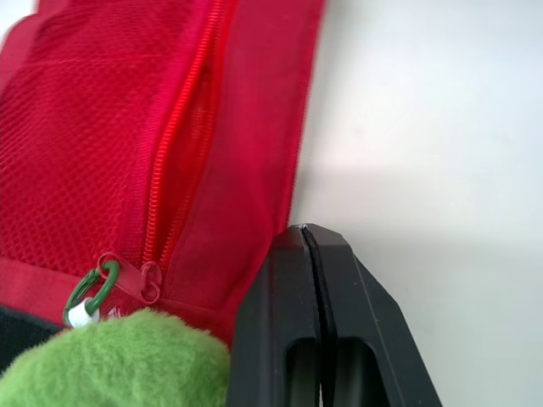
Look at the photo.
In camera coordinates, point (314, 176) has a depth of 106 millimeters.
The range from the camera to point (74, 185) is 122 millimeters.
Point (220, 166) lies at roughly 103 millimeters from the camera.
